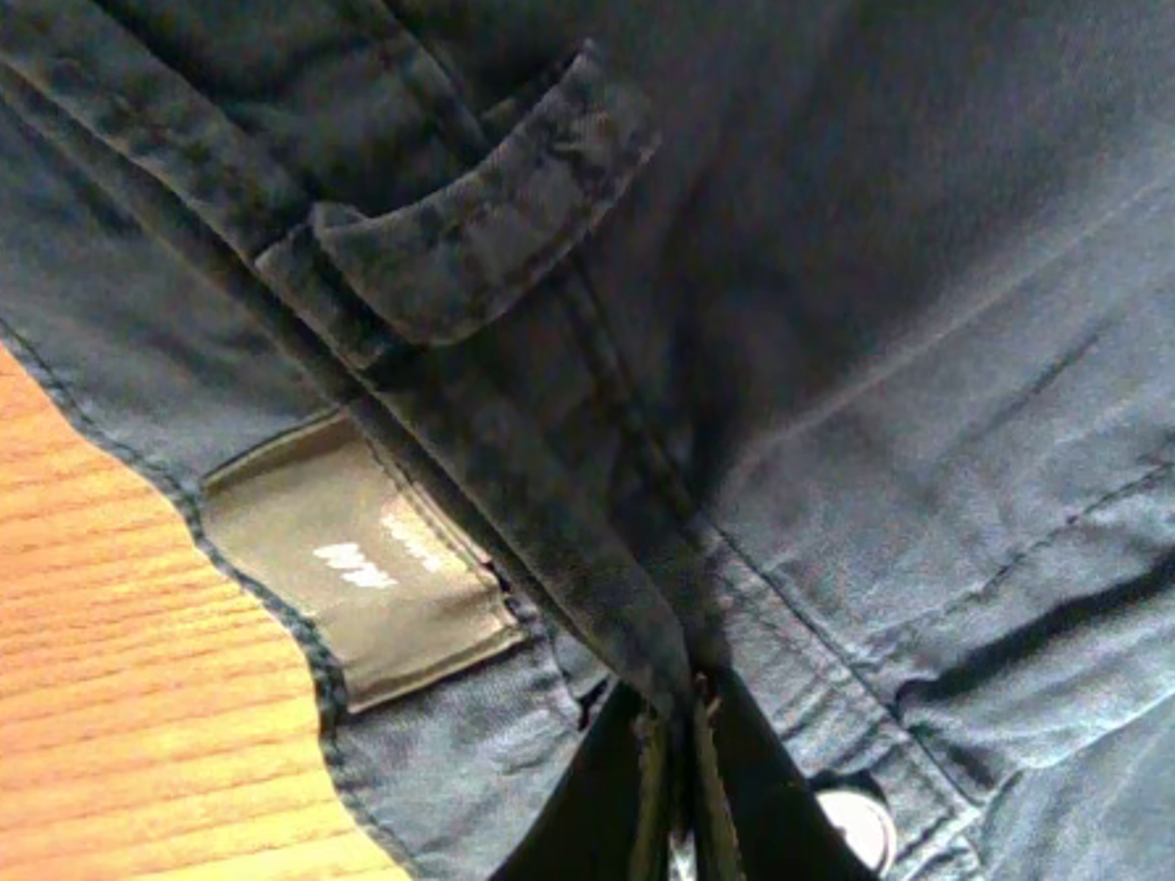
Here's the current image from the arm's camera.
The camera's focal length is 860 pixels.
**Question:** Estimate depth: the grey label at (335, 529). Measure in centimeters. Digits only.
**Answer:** 11.8

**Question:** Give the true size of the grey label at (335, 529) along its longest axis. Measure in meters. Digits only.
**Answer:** 0.042

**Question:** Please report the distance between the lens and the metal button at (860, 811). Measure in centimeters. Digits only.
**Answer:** 15.1

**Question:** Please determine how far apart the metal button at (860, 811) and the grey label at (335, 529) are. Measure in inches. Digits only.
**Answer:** 4.0

